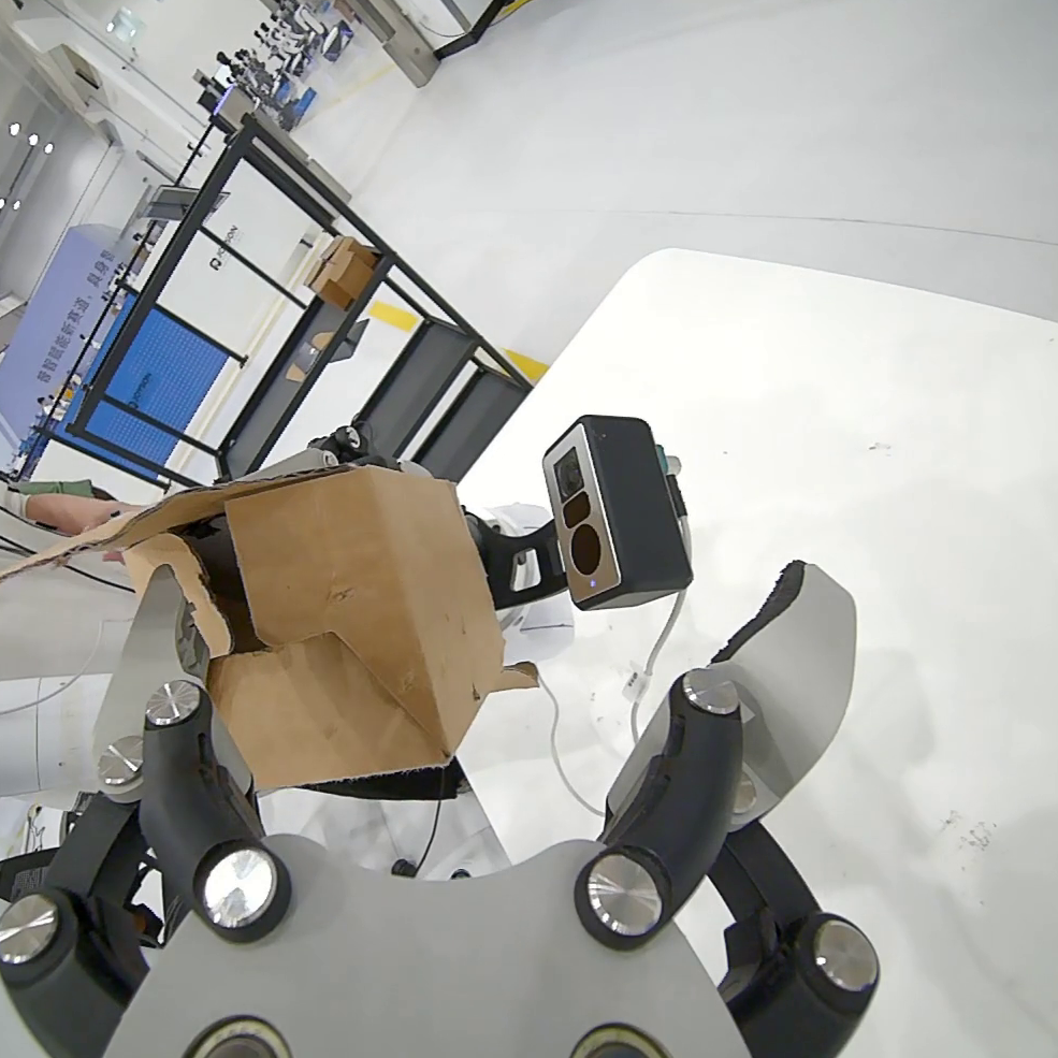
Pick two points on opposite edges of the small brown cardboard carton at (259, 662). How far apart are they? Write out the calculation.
Physical span ~ 8.3 cm
Endpoints: (233, 484), (278, 785)
Span in the image = sqrt((278 - 233)**2 + (785 - 484)**2) = 304 px
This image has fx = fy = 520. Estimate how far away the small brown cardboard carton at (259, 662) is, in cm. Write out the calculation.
Depth = focal length * physical span / span in the image = 520 * 8.3 / 304 = 14.2 cm
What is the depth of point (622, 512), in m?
0.174
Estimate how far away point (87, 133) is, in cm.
454.8
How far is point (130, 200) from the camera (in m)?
4.712
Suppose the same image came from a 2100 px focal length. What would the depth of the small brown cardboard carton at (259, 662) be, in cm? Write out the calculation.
Depth = focal length * physical span / span in the image = 2100 * 8.3 / 304 = 57.3 cm
